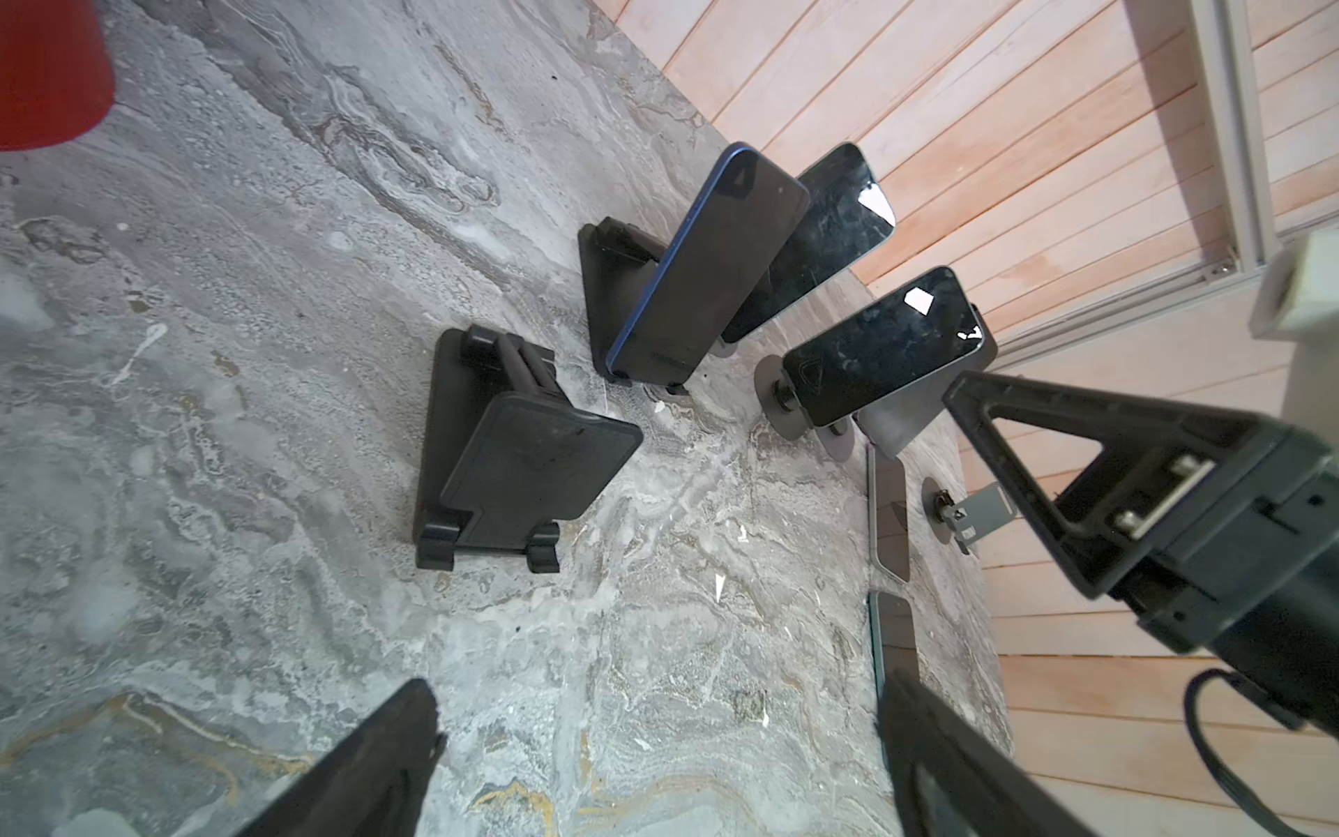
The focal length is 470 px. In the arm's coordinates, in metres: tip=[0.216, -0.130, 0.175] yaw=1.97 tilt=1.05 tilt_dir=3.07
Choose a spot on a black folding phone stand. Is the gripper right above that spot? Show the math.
Black folding phone stand: pixel (523, 457)
Going straight down, the gripper lands at: (420, 680)
Offset right in the picture ≈ 0.006 m
Offset up in the picture ≈ 0.078 m
Picture right, in the arm's axes = (cos(yaw), sin(yaw)) = (cos(1.97), sin(1.97)) = (-0.389, 0.921)
Picture up, in the arm's axes = (-sin(yaw), cos(yaw)) = (-0.921, -0.389)
Move = offset right × picture right + offset up × picture up = 0.006 × (-0.389, 0.921) + 0.078 × (-0.921, -0.389) = (-0.074, -0.025) m
Target = tip + move = (0.216, -0.130) + (-0.074, -0.025) = (0.142, -0.155) m
Length of the move = √((-0.074)² + (-0.025)²) = 0.078 m
Lined up (within 0.02 m)? 0.078 ≥ 0.02, so no
